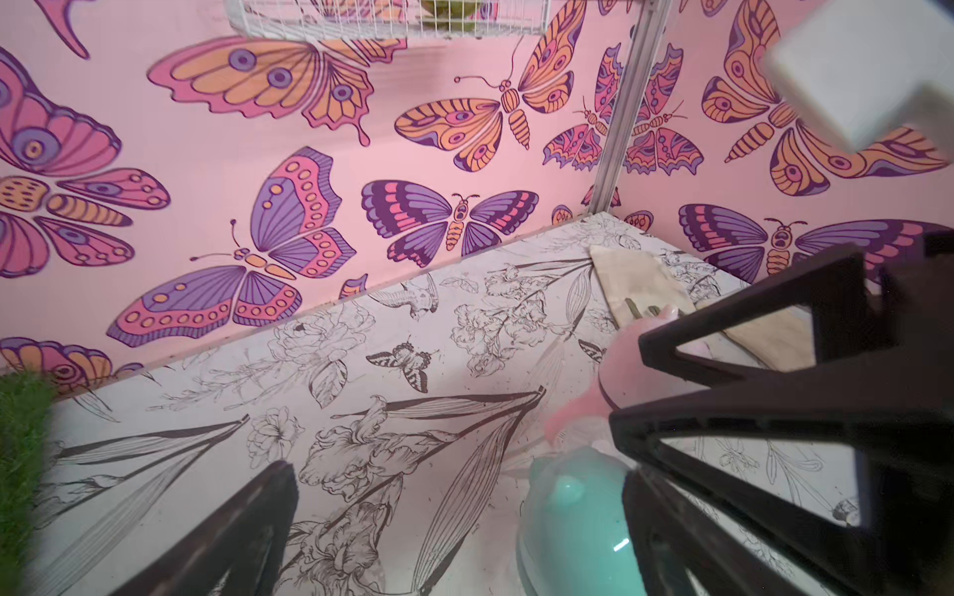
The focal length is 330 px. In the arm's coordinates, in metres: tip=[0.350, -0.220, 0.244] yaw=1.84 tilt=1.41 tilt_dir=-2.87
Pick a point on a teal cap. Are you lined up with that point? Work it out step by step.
Teal cap: at (572, 516)
Where the gripper would land if lowered straight down: below the picture
Gap right in the picture ≈ 0.049 m
Gap up in the picture ≈ 0.016 m
Picture right, in the arm's axes = (cos(yaw), sin(yaw)) = (cos(1.84), sin(1.84)) = (-0.266, 0.964)
Picture up, in the arm's axes = (-sin(yaw), cos(yaw)) = (-0.964, -0.266)
Move = gap right × picture right + gap up × picture up = 0.049 × (-0.266, 0.964) + 0.016 × (-0.964, -0.266) = (-0.028, 0.043) m
New position = tip + move = (0.350, -0.220) + (-0.028, 0.043) = (0.322, -0.177) m
Length of the move = √((-0.028)² + 0.043²) = 0.051 m
Lined up (within 0.02 m)? 0.051 ≥ 0.02, so no
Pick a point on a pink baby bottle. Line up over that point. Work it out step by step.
Pink baby bottle: at (619, 361)
Where the gripper would land if lowered straight down: below the picture
Gap right in the picture ≈ 0.113 m
Gap up in the picture ≈ 0.115 m
Picture right, in the arm's axes = (cos(yaw), sin(yaw)) = (cos(1.84), sin(1.84)) = (-0.266, 0.964)
Picture up, in the arm's axes = (-sin(yaw), cos(yaw)) = (-0.964, -0.266)
Move = gap right × picture right + gap up × picture up = 0.113 × (-0.266, 0.964) + 0.115 × (-0.964, -0.266) = (-0.141, 0.078) m
New position = tip + move = (0.350, -0.220) + (-0.141, 0.078) = (0.209, -0.142) m
Length of the move = √((-0.141)² + 0.078²) = 0.161 m
Lined up already (within 0.02 m)? 0.161 ≥ 0.02, so no
